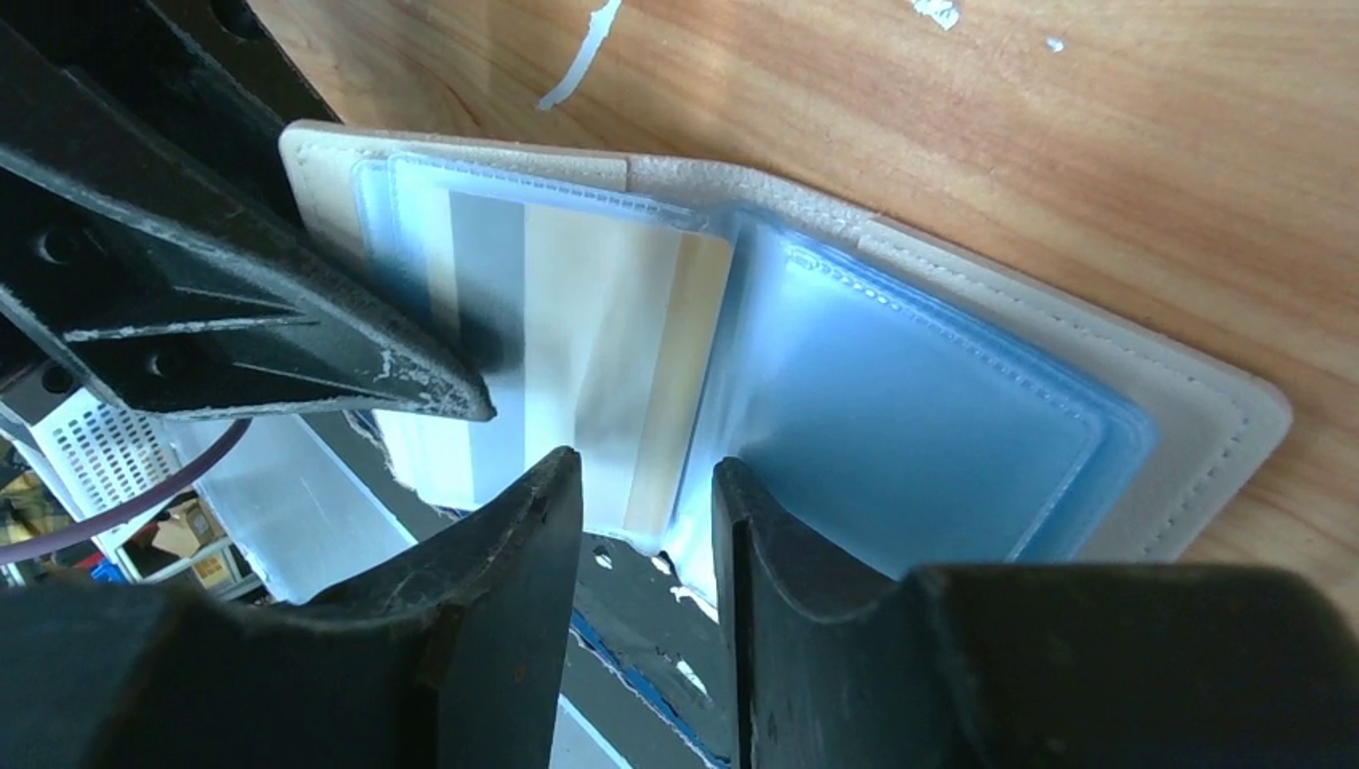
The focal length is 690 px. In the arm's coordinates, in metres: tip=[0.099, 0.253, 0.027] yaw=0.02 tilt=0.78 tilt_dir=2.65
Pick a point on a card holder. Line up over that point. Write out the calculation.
Card holder: pixel (1221, 422)
Going straight down, the gripper lands at: (657, 455)
Offset right in the image ≈ 0.089 m
Offset up in the image ≈ 0.042 m
Image right, in the arm's axes = (cos(yaw), sin(yaw)) = (cos(0.02), sin(0.02)) = (1.000, 0.020)
Image up, in the arm's axes = (-sin(yaw), cos(yaw)) = (-0.020, 1.000)
Move = offset right × image right + offset up × image up = 0.089 × (1.000, 0.020) + 0.042 × (-0.020, 1.000) = (0.088, 0.044) m
Target = tip + move = (0.099, 0.253) + (0.088, 0.044) = (0.187, 0.297) m
Length of the move = √(0.088² + 0.044²) = 0.098 m
Already lined up (within 0.02 m)? 0.098 ≥ 0.02, so no
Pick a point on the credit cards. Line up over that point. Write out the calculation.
Credit cards: pixel (593, 362)
Going straight down, the gripper lands at: (657, 455)
Offset right in the image ≈ -0.010 m
Offset up in the image ≈ 0.023 m
Image right, in the arm's axes = (cos(yaw), sin(yaw)) = (cos(0.02), sin(0.02)) = (1.000, 0.020)
Image up, in the arm's axes = (-sin(yaw), cos(yaw)) = (-0.020, 1.000)
Move = offset right × image right + offset up × image up = -0.010 × (1.000, 0.020) + 0.023 × (-0.020, 1.000) = (-0.010, 0.023) m
Target = tip + move = (0.099, 0.253) + (-0.010, 0.023) = (0.089, 0.276) m
Length of the move = √((-0.010)² + 0.023²) = 0.025 m
Already lined up (within 0.02 m)? 0.025 ≥ 0.02, so no
